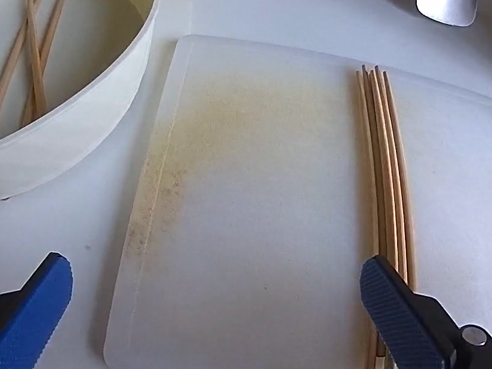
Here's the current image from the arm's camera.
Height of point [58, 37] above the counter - 1.1 in
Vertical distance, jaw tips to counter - 3.7 in
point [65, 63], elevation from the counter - 1.0 in
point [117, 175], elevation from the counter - 0.0 in
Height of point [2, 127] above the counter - 1.0 in
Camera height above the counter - 8.7 in
